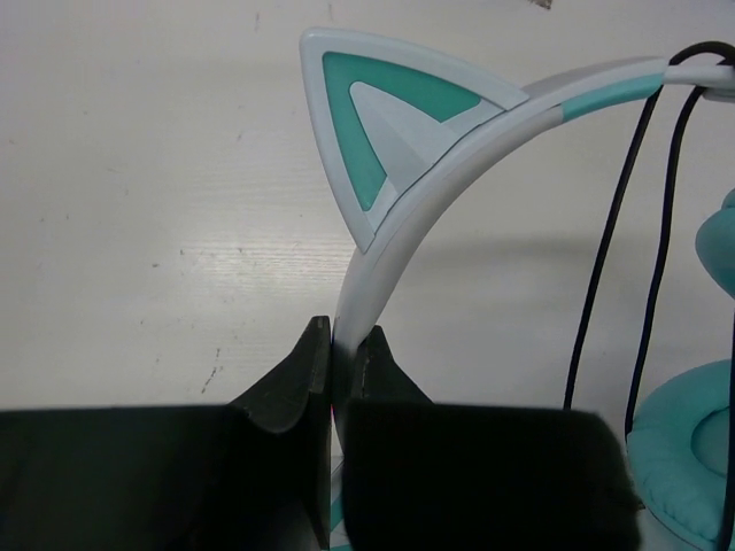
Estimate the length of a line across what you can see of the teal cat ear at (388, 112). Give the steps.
Real size ≈ 3.9 cm
Edge pixels: (311, 31), (435, 162)
Size in the image = √((435 − 311)² + (162 − 31)²) = 180 px
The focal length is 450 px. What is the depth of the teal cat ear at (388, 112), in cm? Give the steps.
Depth = focal length × real size ÷ size in the image = 450 × 3.9 ÷ 180 = 9.8 cm
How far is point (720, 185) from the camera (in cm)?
36.6
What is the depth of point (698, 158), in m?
0.367
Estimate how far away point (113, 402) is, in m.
0.380
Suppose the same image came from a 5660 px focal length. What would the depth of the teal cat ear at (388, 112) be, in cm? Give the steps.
Depth = focal length × real size ÷ size in the image = 5660 × 3.9 ÷ 180 = 122.6 cm
